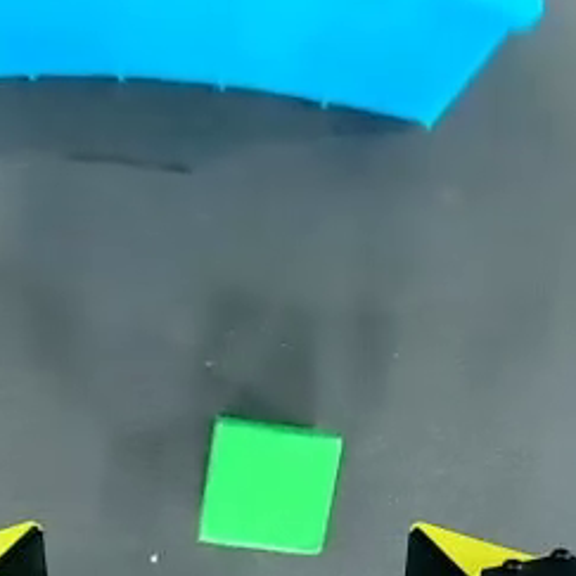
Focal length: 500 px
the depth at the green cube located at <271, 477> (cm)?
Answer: 11.0 cm
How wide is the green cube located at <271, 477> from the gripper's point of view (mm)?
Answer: 28 mm
